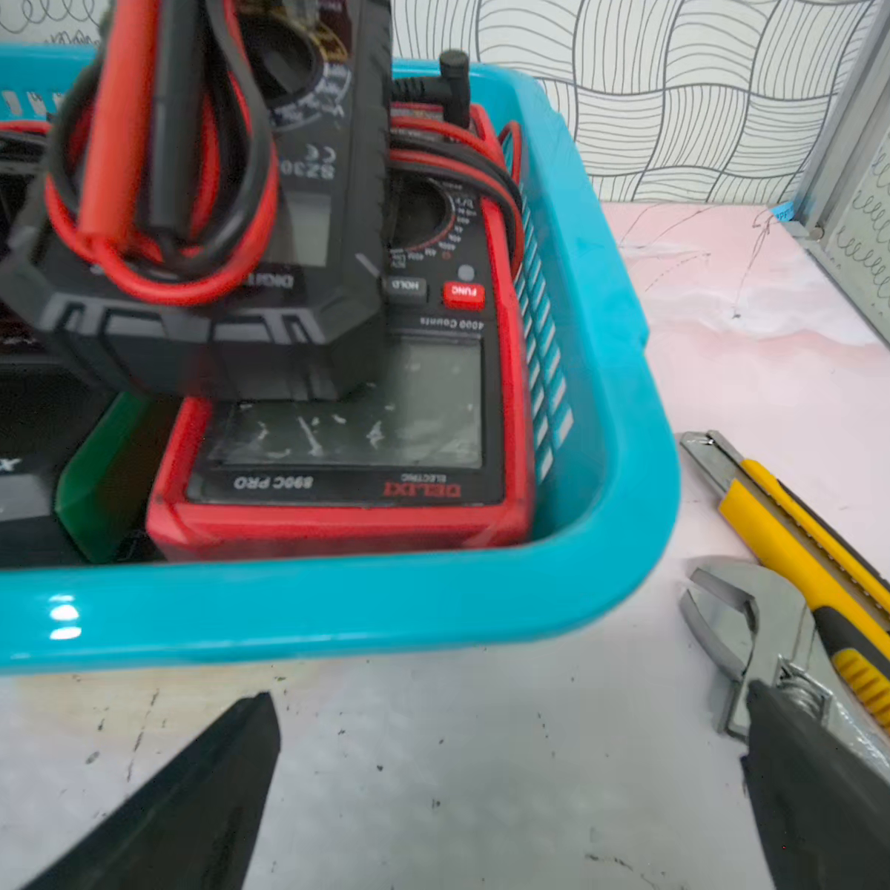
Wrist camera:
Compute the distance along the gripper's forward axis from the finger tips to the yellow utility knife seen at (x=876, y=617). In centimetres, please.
Around 6.8 cm.
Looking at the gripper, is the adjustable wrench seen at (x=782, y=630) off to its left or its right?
Right.
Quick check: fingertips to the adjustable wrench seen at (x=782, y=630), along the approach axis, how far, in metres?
Around 0.062 m.
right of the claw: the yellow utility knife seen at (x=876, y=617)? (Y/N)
Y.
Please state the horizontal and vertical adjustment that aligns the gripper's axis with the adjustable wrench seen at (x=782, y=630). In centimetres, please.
Right 9.4 cm and down 4.2 cm.
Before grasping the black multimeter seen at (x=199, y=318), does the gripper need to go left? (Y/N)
Y.
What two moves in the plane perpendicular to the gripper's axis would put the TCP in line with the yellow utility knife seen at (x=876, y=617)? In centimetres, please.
Right 13.0 cm and down 4.3 cm.
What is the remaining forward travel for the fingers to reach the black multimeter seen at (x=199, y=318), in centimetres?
Around 2.6 cm.
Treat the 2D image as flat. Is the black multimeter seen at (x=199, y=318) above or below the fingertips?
Above.
